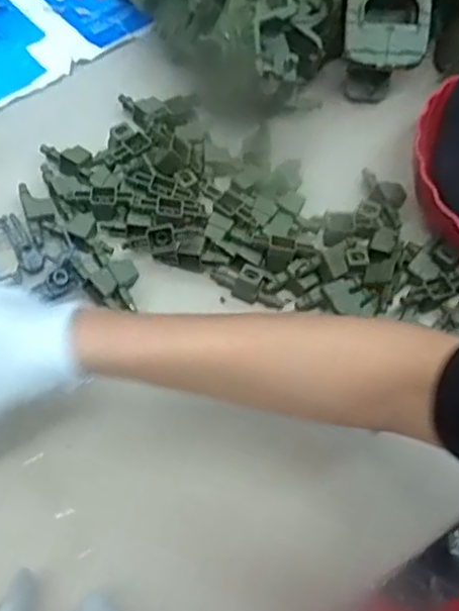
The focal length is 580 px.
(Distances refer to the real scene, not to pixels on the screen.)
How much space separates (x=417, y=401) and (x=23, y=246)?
0.34 m

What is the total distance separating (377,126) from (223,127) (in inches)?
6.00

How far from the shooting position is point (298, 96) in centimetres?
65.1

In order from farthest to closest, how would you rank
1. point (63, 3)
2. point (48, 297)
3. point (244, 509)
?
point (63, 3)
point (48, 297)
point (244, 509)

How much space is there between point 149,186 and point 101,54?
7.82 inches

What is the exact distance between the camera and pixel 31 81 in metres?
0.65

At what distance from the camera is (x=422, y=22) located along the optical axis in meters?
0.65

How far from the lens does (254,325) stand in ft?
1.21

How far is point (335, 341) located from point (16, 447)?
241mm

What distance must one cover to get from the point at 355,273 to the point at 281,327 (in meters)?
0.20

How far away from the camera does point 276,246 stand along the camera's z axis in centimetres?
53.4

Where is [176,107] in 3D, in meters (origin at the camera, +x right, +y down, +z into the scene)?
(-0.058, -0.172, 0.618)

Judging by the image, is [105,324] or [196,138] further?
[196,138]

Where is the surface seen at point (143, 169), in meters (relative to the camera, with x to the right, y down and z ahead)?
(-0.082, -0.109, 0.558)

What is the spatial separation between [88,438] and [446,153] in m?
0.39

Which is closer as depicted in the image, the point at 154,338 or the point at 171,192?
the point at 154,338

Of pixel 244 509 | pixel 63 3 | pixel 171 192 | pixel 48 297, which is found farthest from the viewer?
pixel 63 3

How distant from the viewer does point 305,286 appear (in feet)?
1.75

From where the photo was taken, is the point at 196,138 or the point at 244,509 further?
the point at 196,138

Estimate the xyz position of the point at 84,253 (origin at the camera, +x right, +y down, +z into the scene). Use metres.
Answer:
(-0.131, -0.038, 0.526)

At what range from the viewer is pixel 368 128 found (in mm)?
660

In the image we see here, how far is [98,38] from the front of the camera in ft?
2.29

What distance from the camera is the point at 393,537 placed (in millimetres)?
417
